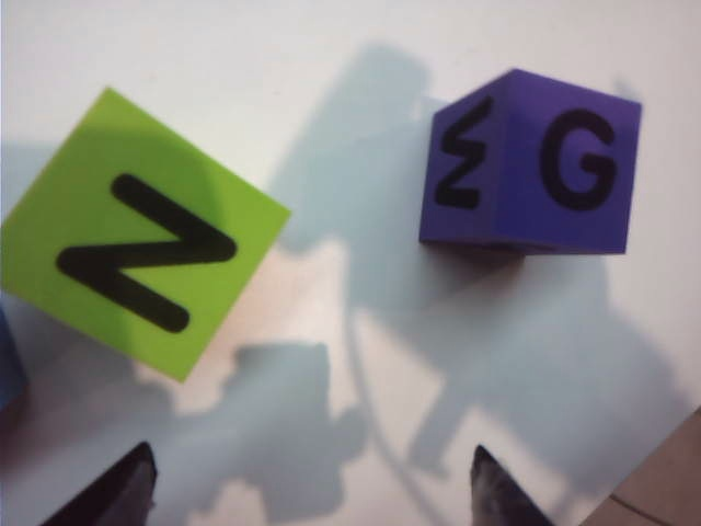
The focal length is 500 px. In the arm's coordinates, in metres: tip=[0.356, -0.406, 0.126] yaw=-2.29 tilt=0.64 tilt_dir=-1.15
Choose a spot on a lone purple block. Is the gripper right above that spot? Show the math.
Lone purple block: pixel (531, 162)
Spot straight below the gripper: (262, 386)
Gap right in the image ≈ 0.071 m
Gap up in the image ≈ 0.073 m
Image right, in the arm's axes = (cos(yaw), sin(yaw)) = (cos(-2.29), sin(-2.29)) = (-0.659, -0.752)
Image up, in the arm's axes = (-sin(yaw), cos(yaw)) = (0.752, -0.659)
Move = gap right · image right + gap up · image up = 0.071 · (-0.659, -0.752) + 0.073 · (0.752, -0.659) = (0.008, -0.101) m
New position = tip + move = (0.356, -0.406) + (0.008, -0.101) = (0.364, -0.507) m
Distance to move = √(0.008² + (-0.101)²) = 0.101 m
Lined up (within 0.02 m)? 0.101 ≥ 0.02, so no
